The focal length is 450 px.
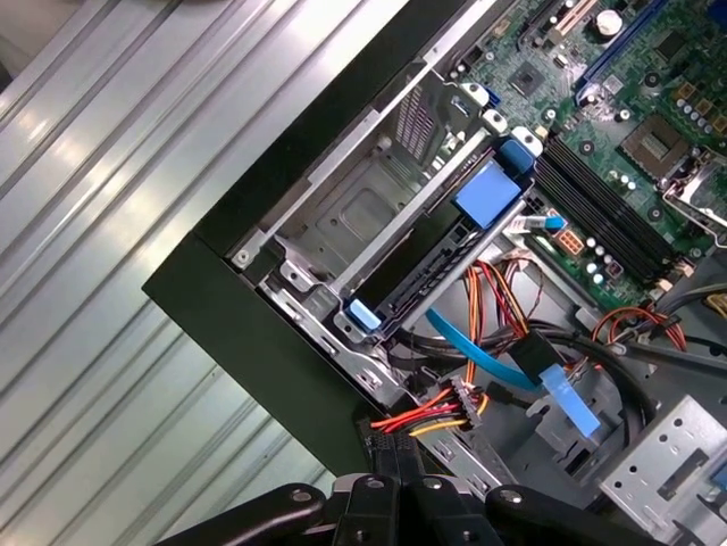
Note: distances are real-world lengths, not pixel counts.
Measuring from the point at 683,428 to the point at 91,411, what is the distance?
0.421m

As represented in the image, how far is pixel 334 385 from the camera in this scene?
0.201 metres

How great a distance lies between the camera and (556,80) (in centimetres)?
35.5

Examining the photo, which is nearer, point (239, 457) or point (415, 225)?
point (415, 225)

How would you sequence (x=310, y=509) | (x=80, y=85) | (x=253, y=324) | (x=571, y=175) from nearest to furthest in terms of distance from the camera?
(x=310, y=509) < (x=253, y=324) < (x=571, y=175) < (x=80, y=85)

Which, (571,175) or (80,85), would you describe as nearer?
(571,175)

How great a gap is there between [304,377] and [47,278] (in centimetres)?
30.5

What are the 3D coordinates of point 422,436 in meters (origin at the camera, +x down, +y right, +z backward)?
(0.071, 0.026, -0.203)

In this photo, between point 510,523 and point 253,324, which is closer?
point 510,523

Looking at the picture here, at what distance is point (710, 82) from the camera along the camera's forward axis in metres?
0.353

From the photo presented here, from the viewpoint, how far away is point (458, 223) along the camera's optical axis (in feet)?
0.721

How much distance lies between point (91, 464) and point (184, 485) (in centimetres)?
8.2

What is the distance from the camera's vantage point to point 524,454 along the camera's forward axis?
1.137 feet

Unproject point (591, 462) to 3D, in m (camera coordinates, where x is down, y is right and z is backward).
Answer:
(0.143, 0.178, -0.348)

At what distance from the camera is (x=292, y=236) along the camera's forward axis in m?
0.364

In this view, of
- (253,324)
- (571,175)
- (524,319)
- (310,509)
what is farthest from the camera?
(571,175)

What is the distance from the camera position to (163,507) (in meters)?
0.377

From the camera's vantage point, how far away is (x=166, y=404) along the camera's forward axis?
14.91 inches

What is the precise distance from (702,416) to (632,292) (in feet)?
0.539

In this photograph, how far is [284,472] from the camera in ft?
1.233

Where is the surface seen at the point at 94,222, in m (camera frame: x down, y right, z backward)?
(-0.048, -0.229, -0.379)

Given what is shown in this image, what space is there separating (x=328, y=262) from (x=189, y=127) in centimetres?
16.5

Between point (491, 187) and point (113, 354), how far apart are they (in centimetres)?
33.8
